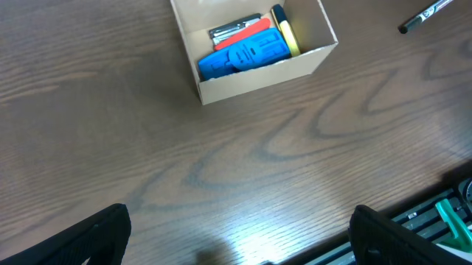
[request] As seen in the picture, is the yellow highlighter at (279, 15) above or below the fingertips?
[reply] Above.
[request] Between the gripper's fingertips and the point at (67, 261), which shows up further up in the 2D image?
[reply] The gripper's fingertips.
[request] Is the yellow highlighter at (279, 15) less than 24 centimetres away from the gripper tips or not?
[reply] No.
